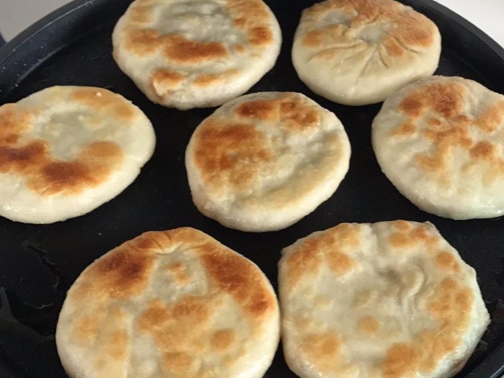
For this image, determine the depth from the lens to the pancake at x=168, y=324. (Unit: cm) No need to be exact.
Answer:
49cm.
